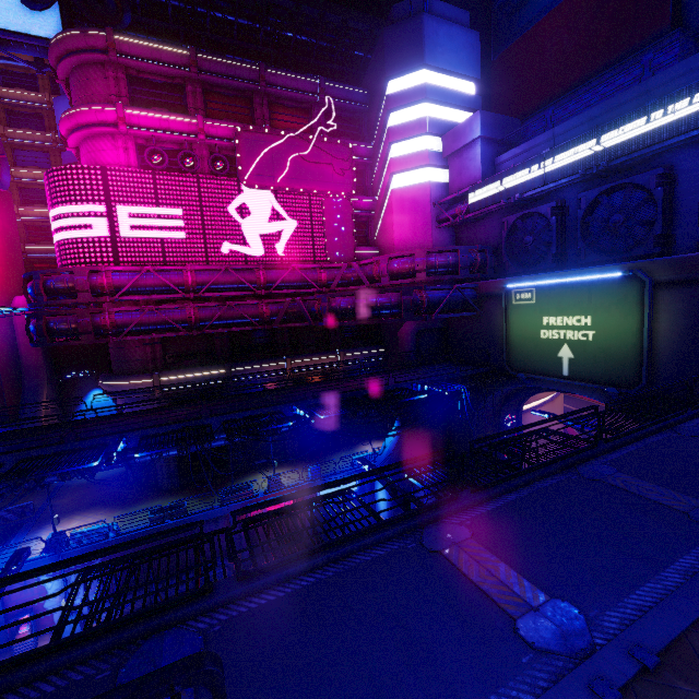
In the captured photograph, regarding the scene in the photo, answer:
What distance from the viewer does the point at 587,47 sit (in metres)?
25.0

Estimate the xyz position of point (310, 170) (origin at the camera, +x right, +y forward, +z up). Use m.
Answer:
(-3.22, 29.06, 14.85)

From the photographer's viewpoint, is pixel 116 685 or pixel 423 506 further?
pixel 423 506

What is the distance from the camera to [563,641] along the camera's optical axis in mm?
4672

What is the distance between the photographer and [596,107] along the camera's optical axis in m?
19.8

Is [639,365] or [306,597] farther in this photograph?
[639,365]

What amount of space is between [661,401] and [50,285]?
33.8 metres

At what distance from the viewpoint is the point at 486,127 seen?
83.1 ft

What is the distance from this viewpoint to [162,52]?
2470 cm

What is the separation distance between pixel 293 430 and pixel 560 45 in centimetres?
3446

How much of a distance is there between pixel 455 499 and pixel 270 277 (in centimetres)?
2274

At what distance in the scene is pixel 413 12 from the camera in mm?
28484

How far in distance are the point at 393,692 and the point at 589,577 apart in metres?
3.75

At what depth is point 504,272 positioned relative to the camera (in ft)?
82.9

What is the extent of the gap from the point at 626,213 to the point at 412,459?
1945cm

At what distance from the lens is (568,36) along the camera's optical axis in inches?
1024

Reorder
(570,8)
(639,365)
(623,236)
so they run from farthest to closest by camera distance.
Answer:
(570,8), (623,236), (639,365)

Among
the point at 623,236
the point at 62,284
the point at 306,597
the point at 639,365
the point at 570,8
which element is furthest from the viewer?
the point at 570,8

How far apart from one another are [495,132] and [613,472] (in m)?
25.8

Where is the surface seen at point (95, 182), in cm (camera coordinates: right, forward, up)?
(-1676, 2306, 1099)

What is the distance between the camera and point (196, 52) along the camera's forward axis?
25531 mm

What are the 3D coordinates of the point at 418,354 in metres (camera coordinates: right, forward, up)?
(5.52, 27.80, -0.39)

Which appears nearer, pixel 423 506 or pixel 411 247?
pixel 423 506
